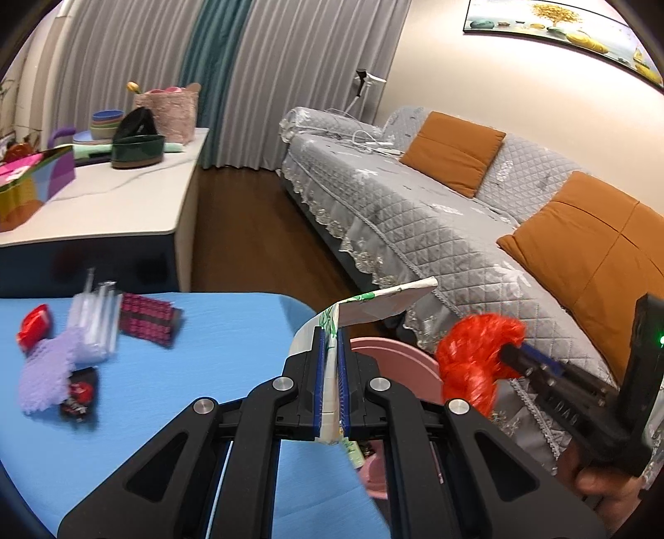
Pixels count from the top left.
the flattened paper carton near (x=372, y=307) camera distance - 13.8cm.
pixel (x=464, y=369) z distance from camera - 16.8cm.
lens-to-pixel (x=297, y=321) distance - 42.3cm.
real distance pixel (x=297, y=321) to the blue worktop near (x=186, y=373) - 22.5cm.
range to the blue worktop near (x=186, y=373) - 21.9cm.
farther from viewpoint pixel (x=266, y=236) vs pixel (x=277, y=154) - Pixel (x=277, y=154).
